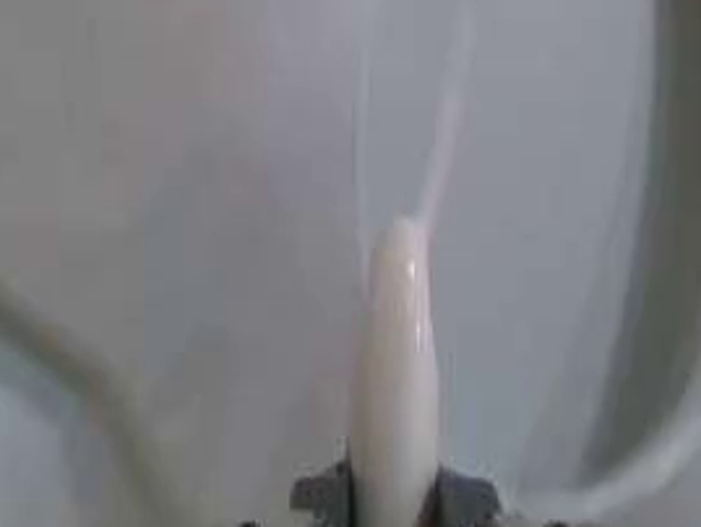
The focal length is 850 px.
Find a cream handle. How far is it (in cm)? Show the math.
Position in the image: (400, 345)
Edge pixels: (353, 408), (439, 408)
Apparent span = 439 - 353 = 86 px
Actual span ≈ 1.9 cm
Distance from the camera = focal length × actual span / apparent span = 850 × 1.9 / 86 = 18.8 cm
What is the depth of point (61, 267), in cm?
23.1
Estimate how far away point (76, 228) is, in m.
0.23
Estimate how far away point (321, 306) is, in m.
0.25
